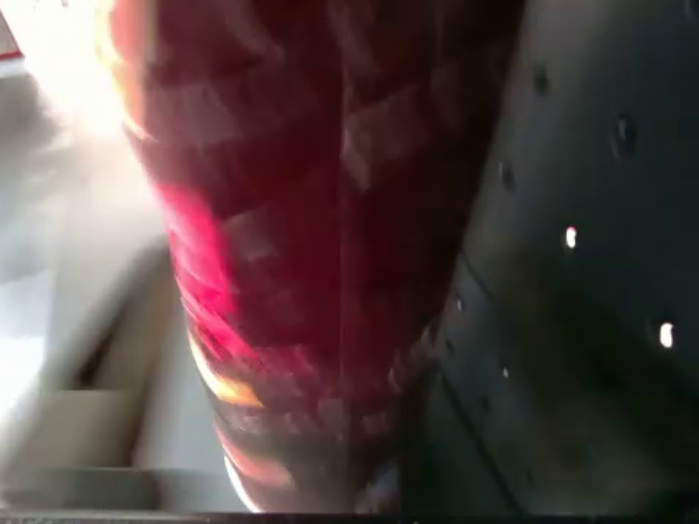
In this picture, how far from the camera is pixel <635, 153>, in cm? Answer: Close to 9.3 centimeters.
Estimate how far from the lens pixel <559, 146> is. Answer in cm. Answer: I'd estimate 10.8 centimeters.
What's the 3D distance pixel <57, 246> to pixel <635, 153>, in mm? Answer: Somewhere around 261 millimeters.
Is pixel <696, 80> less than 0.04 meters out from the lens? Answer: no
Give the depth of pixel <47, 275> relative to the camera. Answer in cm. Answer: Looks like 22.9 centimeters.
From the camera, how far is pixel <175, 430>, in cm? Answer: I'd estimate 17.8 centimeters.
